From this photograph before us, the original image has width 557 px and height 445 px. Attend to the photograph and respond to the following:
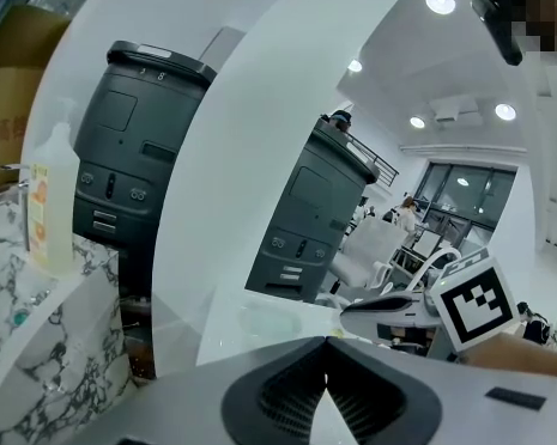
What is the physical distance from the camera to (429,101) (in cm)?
354.1

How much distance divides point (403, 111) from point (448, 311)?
6980 millimetres

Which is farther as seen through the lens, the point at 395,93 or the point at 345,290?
the point at 395,93

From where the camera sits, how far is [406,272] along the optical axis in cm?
250.7

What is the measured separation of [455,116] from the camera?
9.880 ft

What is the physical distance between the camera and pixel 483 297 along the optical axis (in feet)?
0.25

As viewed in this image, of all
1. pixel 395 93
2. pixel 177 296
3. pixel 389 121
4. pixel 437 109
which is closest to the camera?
pixel 177 296

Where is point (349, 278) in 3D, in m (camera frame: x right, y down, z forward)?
(0.467, 0.372, 1.101)

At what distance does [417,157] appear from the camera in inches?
220.79

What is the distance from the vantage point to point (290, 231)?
73.0cm

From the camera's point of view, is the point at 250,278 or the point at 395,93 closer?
the point at 250,278

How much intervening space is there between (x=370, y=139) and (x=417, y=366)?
7.27 meters

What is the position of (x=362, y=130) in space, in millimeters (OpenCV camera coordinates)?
(2778, -3348, 5679)

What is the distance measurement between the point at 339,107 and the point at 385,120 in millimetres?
1720

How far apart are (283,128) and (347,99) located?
6.93m

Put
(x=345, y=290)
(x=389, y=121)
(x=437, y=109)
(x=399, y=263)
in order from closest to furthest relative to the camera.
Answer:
(x=345, y=290)
(x=399, y=263)
(x=437, y=109)
(x=389, y=121)

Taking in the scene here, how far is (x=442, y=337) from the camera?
10.1 cm

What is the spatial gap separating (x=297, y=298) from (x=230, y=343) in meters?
0.66

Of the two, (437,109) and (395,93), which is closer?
(437,109)

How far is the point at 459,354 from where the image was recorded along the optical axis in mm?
82

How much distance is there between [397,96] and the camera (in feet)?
13.82

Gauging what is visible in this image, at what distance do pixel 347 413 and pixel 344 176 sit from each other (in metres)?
0.79

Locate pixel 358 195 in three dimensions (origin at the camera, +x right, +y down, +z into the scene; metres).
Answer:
(0.378, -0.139, 0.811)
